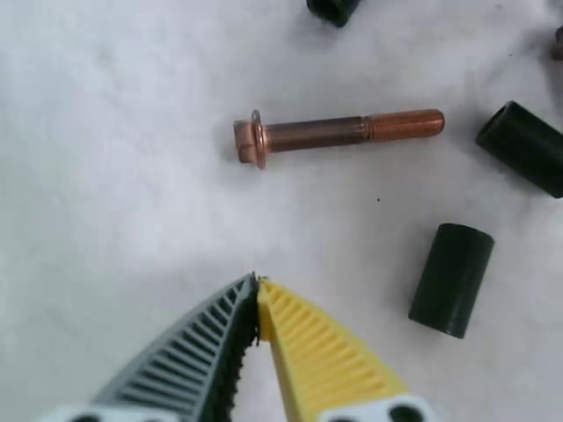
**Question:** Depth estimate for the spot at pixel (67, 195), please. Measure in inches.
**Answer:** Maybe 5.9 in.

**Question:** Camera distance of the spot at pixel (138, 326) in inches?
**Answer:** 5.5 in or so.

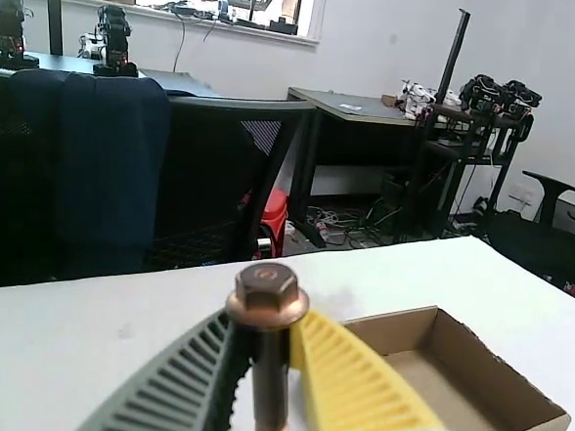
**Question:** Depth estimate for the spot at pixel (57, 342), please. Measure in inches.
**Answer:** Maybe 15.3 in.

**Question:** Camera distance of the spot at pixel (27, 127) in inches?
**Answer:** 18.1 in or so.

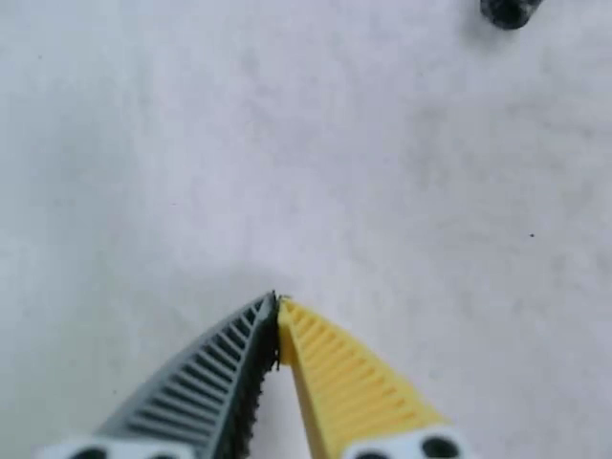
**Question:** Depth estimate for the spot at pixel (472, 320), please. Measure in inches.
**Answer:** Maybe 5.4 in.

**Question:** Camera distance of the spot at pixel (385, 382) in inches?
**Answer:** 3.6 in or so.

